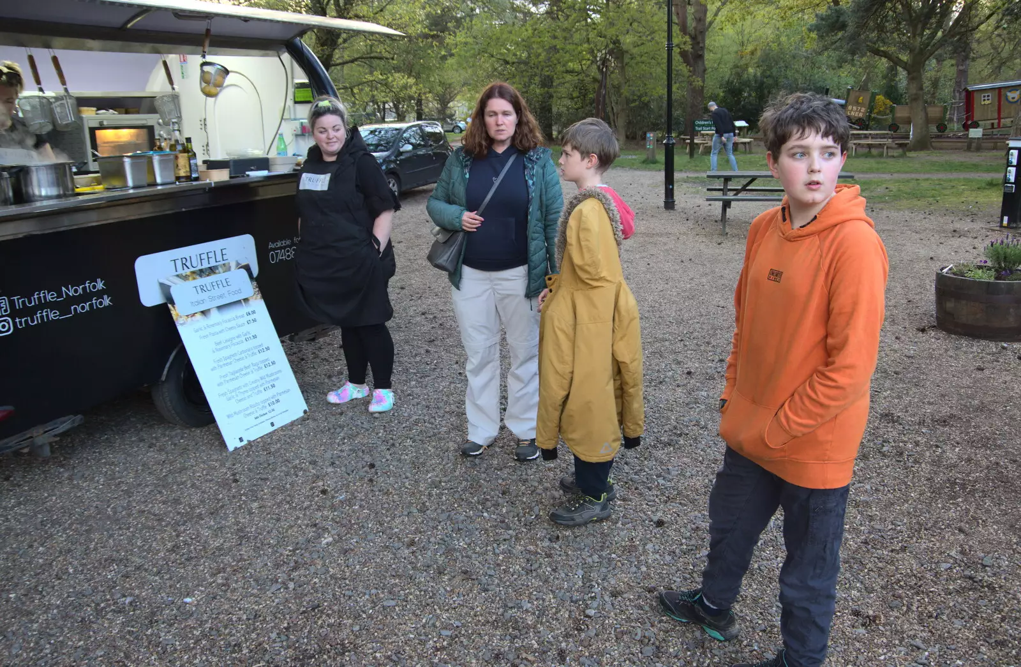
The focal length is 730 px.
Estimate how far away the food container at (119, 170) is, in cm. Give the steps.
Opposite edges: (99, 173), (147, 170)
True size ~ 27.4 cm
Size in the image = sqrt((147 - 99)**2 + (173 - 170)**2) = 48 px
Depth = focal length * true size / size in the image = 730 * 27.4 / 48 = 416.7 cm
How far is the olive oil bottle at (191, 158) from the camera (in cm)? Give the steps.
Opposite edges: (188, 136), (195, 179)
True size ~ 28.4 cm
Size in the image = sqrt((195 - 188)**2 + (179 - 136)**2) = 44 px
Depth = focal length * true size / size in the image = 730 * 28.4 / 44 = 471.2 cm
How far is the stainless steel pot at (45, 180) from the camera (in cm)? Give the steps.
Opposite edges: (12, 185), (73, 177)
True size ~ 32.0 cm
Size in the image = sqrt((73 - 12)**2 + (185 - 177)**2) = 62 px
Depth = focal length * true size / size in the image = 730 * 32.0 / 62 = 376.8 cm
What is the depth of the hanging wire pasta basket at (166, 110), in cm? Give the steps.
Opposite edges: (173, 91), (173, 128)
True size ~ 31.1 cm
Size in the image = 128 - 91 = 37 px
Depth = focal length * true size / size in the image = 730 * 31.1 / 37 = 613.6 cm
